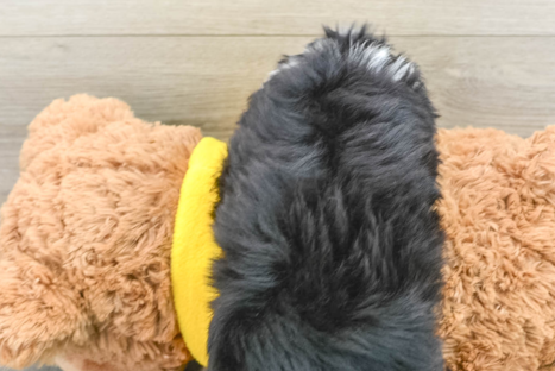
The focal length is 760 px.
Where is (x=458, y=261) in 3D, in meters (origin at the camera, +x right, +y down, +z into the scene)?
(0.15, 0.06, 0.64)

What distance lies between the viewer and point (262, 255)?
529 mm

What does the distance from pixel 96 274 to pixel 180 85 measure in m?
0.25

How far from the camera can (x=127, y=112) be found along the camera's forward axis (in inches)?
30.3

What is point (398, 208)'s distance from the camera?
54 cm

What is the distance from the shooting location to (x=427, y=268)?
539mm

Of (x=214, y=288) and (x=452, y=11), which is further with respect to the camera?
(x=452, y=11)

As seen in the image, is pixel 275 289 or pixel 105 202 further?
pixel 105 202

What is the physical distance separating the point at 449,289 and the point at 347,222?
6.3 inches

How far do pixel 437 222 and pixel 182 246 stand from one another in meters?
0.21

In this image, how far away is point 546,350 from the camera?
0.66 metres

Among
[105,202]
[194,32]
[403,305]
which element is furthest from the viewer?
[194,32]

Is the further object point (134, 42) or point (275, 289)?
point (134, 42)

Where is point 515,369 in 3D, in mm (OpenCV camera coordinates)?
(207, 160, 653)

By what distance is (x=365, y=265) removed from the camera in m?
0.52

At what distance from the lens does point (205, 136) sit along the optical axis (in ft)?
2.69

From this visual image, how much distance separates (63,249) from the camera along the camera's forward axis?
2.14 feet

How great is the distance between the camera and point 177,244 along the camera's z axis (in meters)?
0.65

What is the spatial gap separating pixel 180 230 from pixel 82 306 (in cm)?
11

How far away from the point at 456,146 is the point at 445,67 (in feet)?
0.43

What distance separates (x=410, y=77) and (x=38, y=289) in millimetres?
350

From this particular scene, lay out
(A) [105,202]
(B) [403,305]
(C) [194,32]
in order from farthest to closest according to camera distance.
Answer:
(C) [194,32] > (A) [105,202] > (B) [403,305]

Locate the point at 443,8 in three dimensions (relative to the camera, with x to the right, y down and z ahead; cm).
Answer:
(17, -17, 77)
